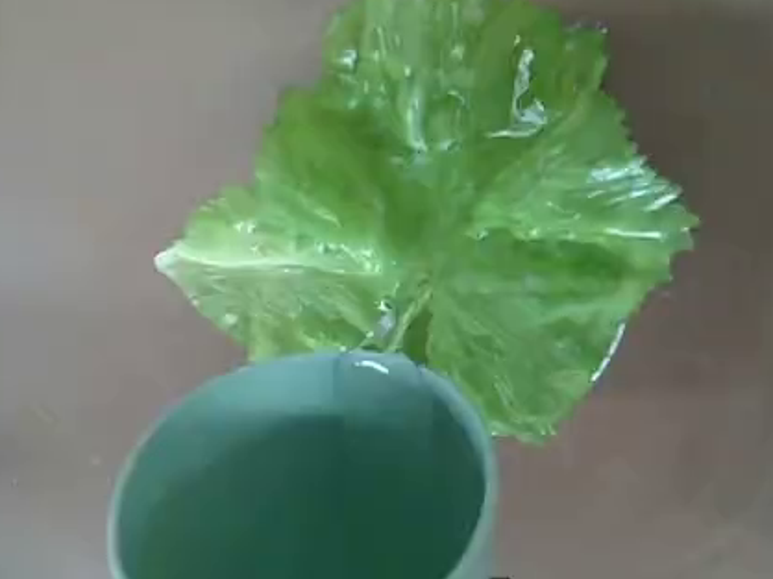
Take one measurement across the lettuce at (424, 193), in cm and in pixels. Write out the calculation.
Actual size ≈ 11.2 cm
Endpoints: (286, 91), (618, 336)
Size in the image = √((618 − 286)² + (336 − 91)²) = 413 px
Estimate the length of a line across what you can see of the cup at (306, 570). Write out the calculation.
Actual size ≈ 6.1 cm
Endpoints: (111, 570), (489, 570)
Size in the image = 489 − 111 = 378 px
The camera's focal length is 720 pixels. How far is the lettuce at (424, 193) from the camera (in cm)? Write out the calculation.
Distance from the camera = focal length × actual size / size in the image = 720 × 11.2 / 413 = 19.5 cm
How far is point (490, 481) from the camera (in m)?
0.116
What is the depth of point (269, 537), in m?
0.164
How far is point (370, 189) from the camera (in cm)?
20.1
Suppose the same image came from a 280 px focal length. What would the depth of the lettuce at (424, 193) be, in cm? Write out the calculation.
Distance from the camera = focal length × actual size / size in the image = 280 × 11.2 / 413 = 7.6 cm
